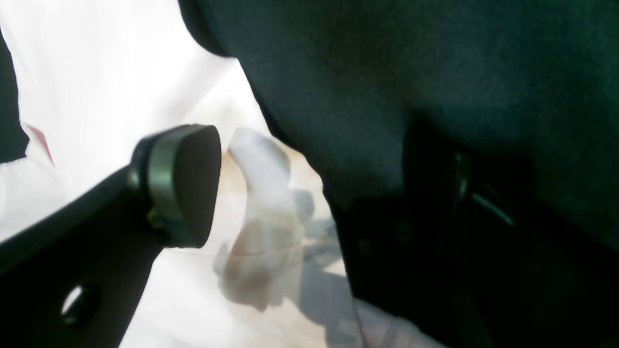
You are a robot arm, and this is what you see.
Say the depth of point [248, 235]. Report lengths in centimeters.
12.6 cm.

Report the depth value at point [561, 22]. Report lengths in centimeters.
Its depth is about 8.2 cm.

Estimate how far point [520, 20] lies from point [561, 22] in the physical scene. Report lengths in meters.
Best guess: 0.011 m.

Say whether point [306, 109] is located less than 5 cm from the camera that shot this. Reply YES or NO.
NO

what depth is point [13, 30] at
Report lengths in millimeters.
I'd estimate 173 mm.

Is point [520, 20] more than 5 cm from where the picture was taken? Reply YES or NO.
YES

